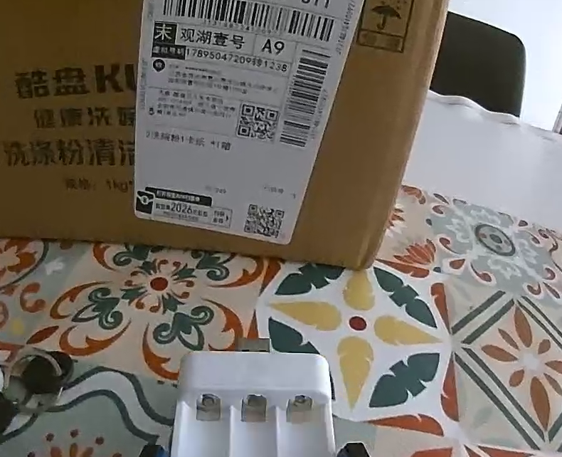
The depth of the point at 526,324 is 21 cm.
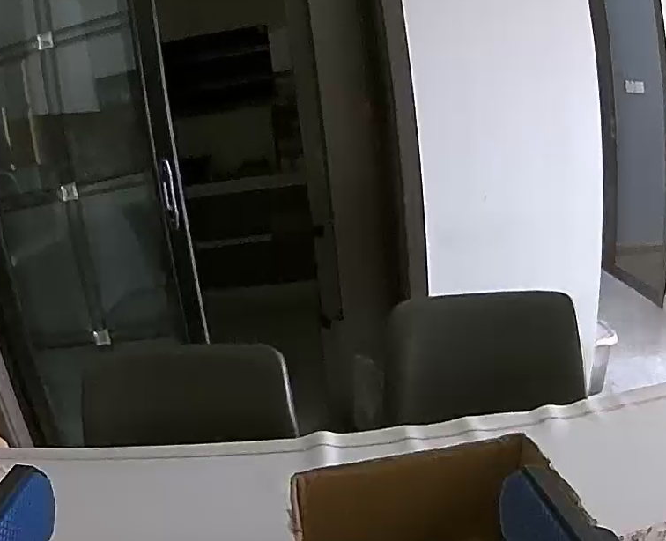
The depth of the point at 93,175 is 159 cm.
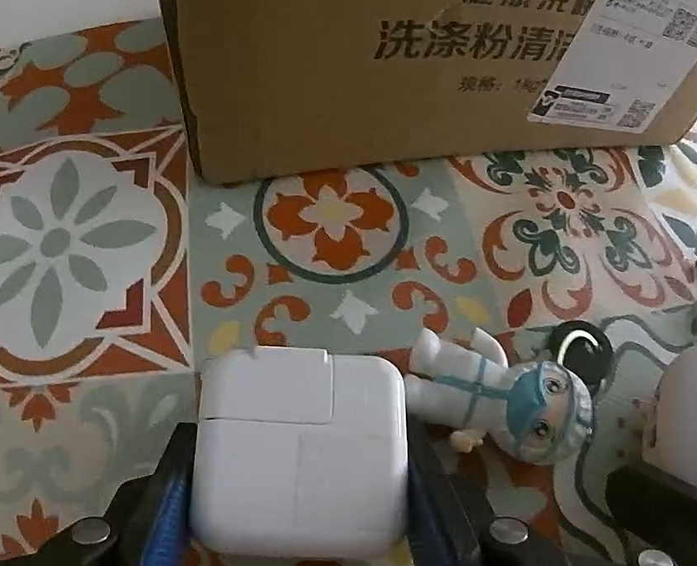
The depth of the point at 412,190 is 18 cm.
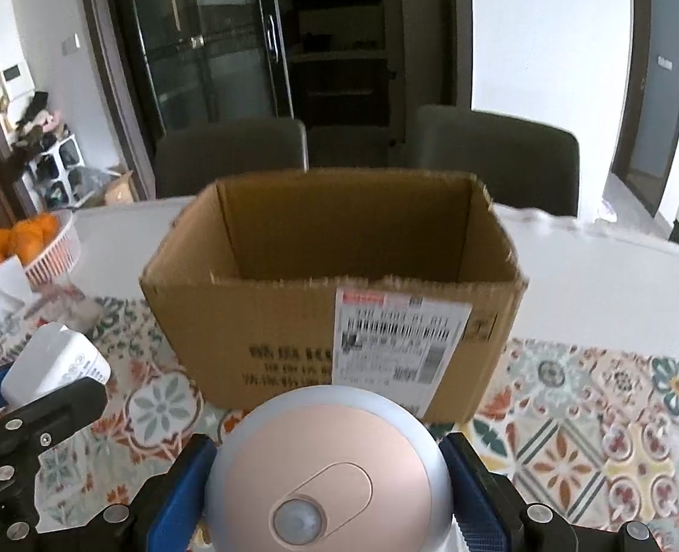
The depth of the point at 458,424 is 28 cm.
